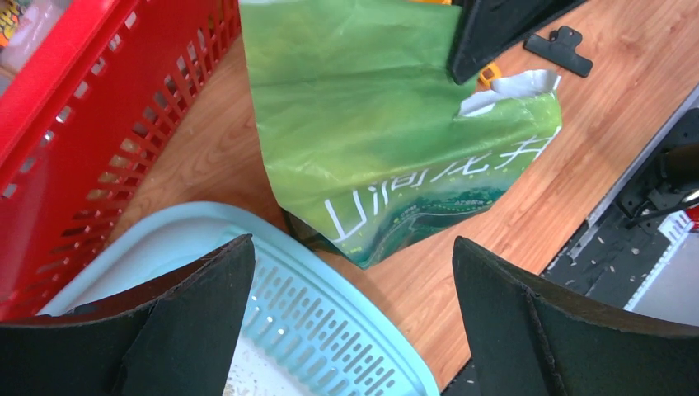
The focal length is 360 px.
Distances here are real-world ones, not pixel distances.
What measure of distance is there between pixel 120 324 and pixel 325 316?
24.0 cm

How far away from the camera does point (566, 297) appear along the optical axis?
0.088 meters

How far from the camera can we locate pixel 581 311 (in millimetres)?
77

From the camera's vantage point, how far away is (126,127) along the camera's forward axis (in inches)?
10.03

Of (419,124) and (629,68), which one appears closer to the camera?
(419,124)

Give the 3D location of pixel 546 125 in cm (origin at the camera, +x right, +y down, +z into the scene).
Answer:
(12.1, -4.8, 22.4)

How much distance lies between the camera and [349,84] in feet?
0.556

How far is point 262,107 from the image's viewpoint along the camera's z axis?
0.159 m

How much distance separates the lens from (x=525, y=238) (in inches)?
17.72

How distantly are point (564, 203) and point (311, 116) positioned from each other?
41.7 centimetres

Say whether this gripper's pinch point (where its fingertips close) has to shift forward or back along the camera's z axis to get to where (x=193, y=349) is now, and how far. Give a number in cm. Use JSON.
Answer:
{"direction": "back", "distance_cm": 5.7}

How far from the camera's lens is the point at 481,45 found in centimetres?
17.4

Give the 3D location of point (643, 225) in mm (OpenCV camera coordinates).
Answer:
(388, 33, 476)

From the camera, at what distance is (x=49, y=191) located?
207mm

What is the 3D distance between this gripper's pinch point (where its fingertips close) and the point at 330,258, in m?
0.256

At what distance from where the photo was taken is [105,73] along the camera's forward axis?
195 mm

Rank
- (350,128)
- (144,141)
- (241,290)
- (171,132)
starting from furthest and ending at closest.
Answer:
(171,132) > (144,141) > (350,128) > (241,290)

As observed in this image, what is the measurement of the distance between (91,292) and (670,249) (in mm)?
667

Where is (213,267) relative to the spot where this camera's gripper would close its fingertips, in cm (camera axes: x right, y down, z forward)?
(-4.0, 0.2, -4.5)

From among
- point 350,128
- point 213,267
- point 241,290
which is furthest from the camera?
point 350,128

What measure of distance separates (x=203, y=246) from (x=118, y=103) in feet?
0.369

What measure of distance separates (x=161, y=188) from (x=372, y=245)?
9.56 inches

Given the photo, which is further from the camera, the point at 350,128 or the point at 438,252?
the point at 438,252

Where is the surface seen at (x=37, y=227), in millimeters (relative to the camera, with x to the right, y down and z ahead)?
(-196, 16, 217)

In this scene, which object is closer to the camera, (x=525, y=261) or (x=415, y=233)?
(x=415, y=233)

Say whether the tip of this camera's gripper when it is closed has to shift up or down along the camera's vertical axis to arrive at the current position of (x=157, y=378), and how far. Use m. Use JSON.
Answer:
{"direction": "down", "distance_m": 0.021}

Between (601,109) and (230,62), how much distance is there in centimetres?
48.7
